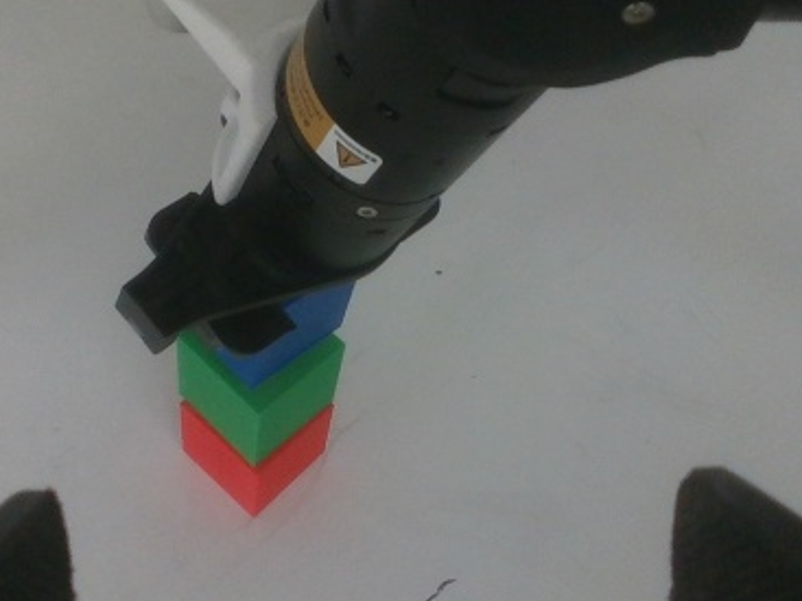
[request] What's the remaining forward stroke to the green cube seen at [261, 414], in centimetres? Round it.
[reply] 25 cm.
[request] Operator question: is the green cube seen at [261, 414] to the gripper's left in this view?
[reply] Yes.
